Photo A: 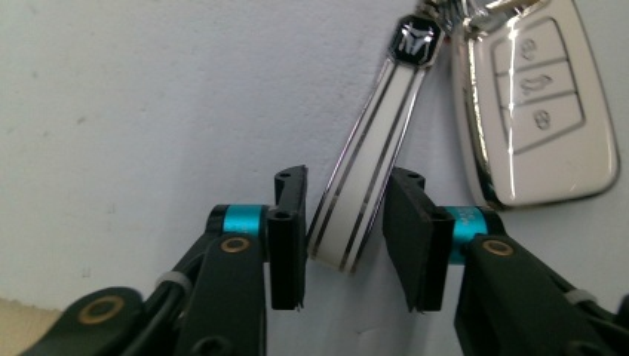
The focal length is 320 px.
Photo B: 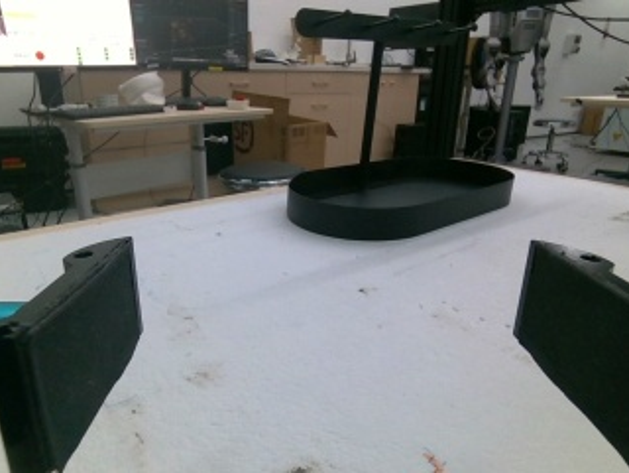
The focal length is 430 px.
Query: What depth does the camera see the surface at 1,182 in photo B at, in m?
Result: Approximately 2.188 m.
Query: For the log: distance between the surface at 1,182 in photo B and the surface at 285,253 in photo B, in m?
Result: ~2.510 m
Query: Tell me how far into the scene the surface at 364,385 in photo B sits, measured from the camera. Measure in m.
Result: It's roughly 0.203 m from the lens.
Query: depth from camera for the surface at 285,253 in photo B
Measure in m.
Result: 0.347 m, roughly.
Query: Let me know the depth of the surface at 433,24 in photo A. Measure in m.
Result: I'd estimate 0.109 m.
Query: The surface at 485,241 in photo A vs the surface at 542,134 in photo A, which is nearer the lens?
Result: Pretty sure it's the surface at 485,241 in photo A.
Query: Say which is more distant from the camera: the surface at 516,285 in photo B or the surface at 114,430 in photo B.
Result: The surface at 516,285 in photo B, I'd say.
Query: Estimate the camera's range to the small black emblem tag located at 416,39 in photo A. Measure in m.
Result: That's 0.110 m.
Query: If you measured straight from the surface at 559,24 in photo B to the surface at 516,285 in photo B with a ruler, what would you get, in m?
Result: 4.394 m
